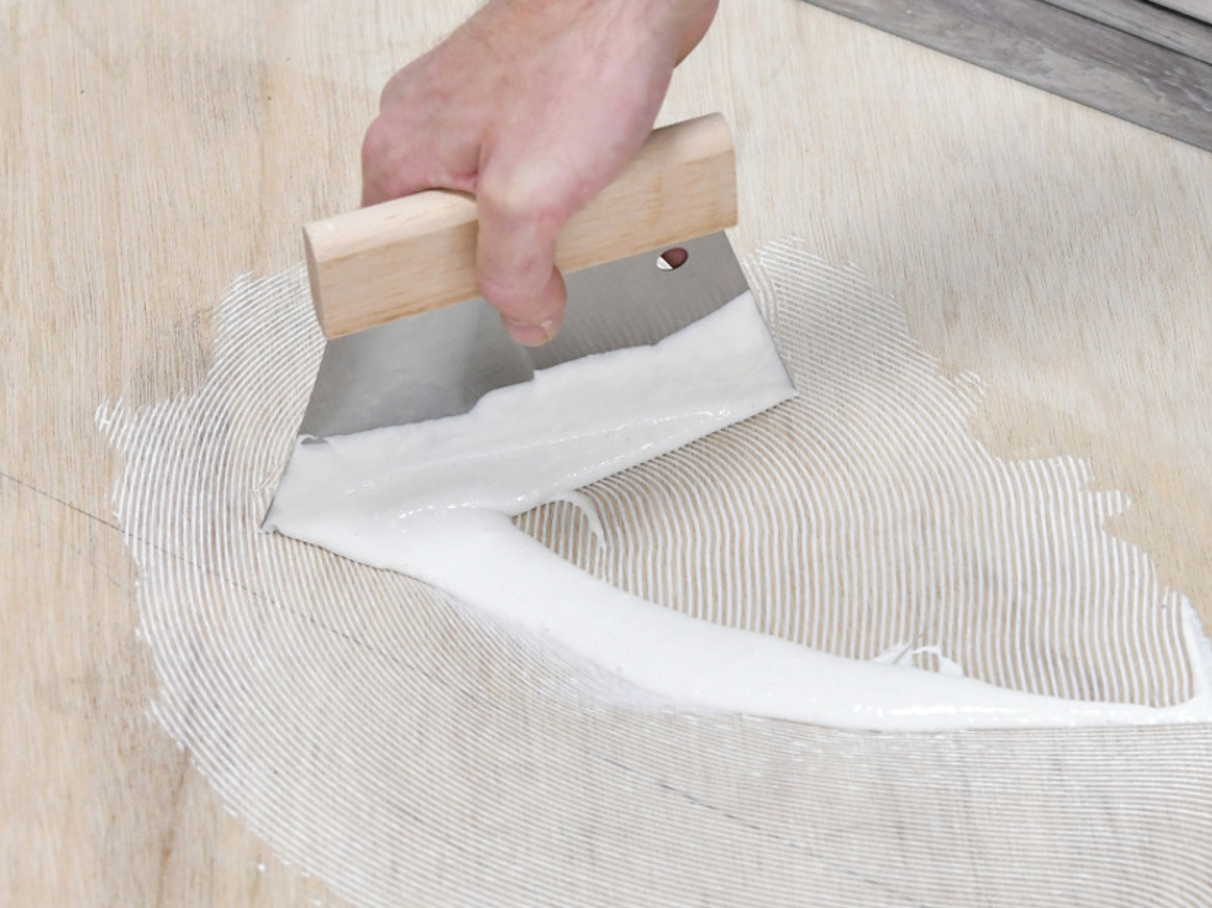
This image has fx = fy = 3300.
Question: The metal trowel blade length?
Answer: 0.19 meters

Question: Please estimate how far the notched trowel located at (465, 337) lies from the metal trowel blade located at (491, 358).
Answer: 0.02 meters

